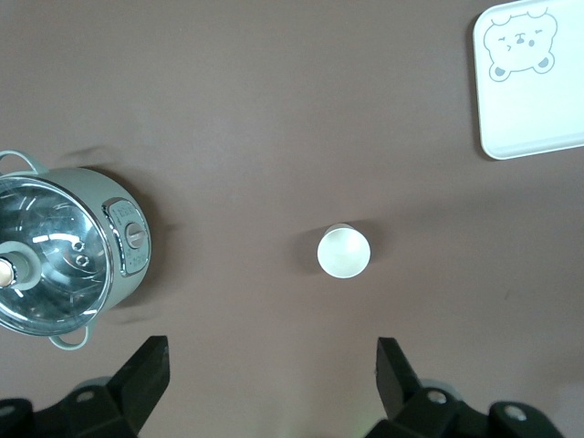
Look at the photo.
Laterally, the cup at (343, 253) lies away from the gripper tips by 3 inches to the right.
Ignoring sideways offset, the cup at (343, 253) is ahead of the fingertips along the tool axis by 14 inches.
